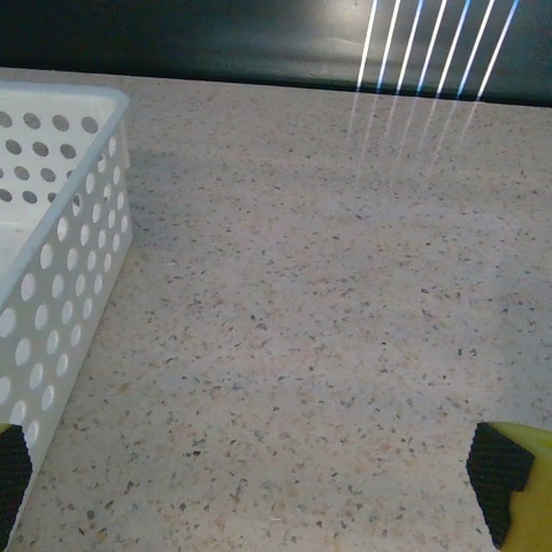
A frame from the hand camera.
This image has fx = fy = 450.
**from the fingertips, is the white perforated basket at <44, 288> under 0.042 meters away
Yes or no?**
No.

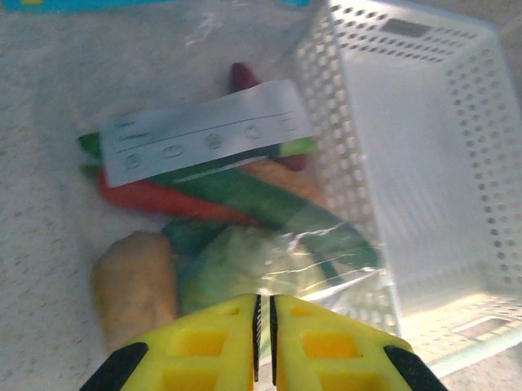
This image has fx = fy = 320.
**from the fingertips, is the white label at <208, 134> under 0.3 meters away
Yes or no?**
Yes.

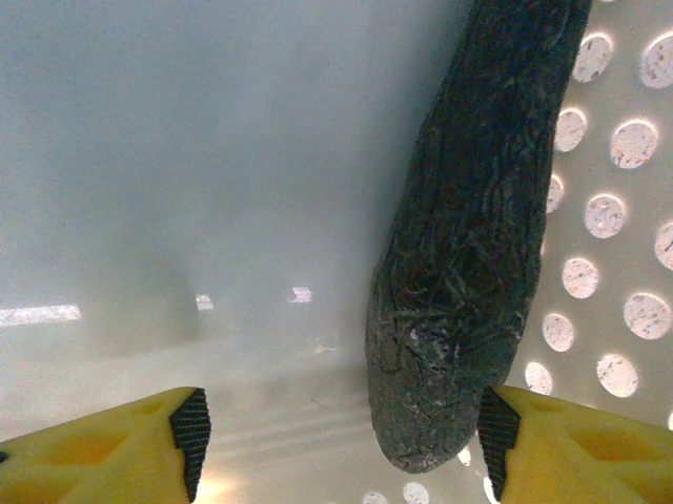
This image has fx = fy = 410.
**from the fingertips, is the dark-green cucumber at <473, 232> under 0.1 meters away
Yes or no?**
Yes.

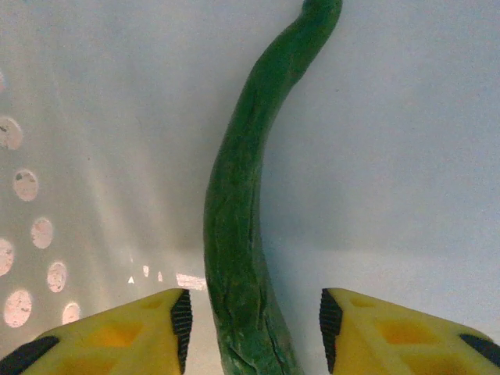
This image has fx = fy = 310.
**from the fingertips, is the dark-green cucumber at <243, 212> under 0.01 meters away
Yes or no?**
No.

